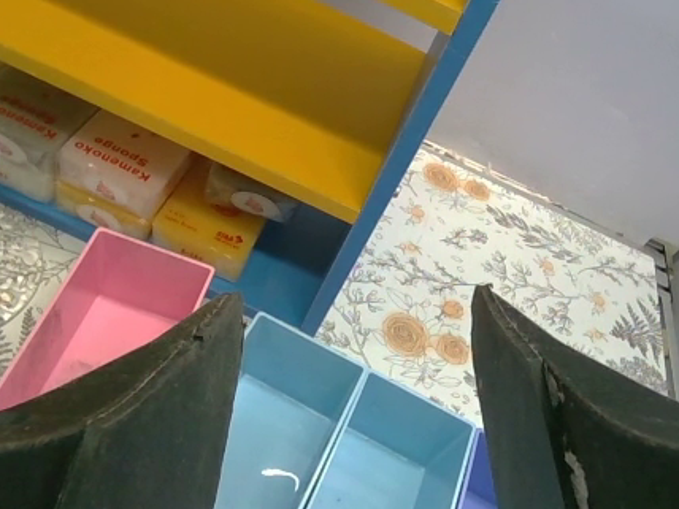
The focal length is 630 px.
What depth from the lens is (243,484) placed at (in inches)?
14.97

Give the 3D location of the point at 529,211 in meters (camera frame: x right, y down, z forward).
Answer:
(0.198, -0.045, 0.642)

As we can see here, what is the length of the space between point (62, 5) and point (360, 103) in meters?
0.20

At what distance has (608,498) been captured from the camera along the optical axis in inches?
2.65

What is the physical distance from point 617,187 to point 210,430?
64.0 centimetres

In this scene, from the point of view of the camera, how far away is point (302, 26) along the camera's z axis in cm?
45.2

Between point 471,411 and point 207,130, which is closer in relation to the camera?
point 207,130

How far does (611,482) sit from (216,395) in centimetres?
7.9

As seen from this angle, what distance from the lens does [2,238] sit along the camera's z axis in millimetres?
434

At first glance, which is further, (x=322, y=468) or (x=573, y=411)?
(x=322, y=468)

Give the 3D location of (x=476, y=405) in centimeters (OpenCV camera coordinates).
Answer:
(10.4, 11.4, 47.4)

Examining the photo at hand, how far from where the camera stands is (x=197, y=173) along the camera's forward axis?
46.3 centimetres

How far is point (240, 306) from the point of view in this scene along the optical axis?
0.480 ft

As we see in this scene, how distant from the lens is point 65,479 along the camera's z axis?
64 millimetres

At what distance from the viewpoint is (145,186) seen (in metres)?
0.41

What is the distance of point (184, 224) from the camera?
1.443 ft

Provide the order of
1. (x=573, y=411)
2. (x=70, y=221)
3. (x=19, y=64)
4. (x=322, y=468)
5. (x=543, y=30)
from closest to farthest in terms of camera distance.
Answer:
(x=573, y=411) < (x=322, y=468) < (x=19, y=64) < (x=70, y=221) < (x=543, y=30)

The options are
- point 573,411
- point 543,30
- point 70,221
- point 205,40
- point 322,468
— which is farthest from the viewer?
point 543,30

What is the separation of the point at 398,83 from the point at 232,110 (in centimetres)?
13.5

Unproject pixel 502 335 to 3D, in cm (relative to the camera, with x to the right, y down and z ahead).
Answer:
(3.1, 1.5, 11.7)

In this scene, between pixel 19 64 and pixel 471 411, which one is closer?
pixel 19 64

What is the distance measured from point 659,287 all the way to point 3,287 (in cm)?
61.5

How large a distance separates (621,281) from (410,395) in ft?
1.14
